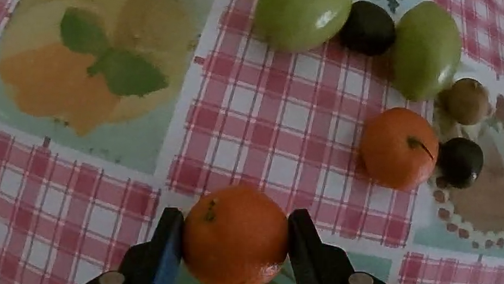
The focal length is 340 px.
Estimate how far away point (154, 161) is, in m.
0.147
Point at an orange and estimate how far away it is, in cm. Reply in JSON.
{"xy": [236, 238], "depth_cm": 10.5}
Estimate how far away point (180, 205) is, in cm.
14.3
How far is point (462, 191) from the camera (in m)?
0.157
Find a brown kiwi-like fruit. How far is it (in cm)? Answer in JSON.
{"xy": [466, 100], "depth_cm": 14.9}
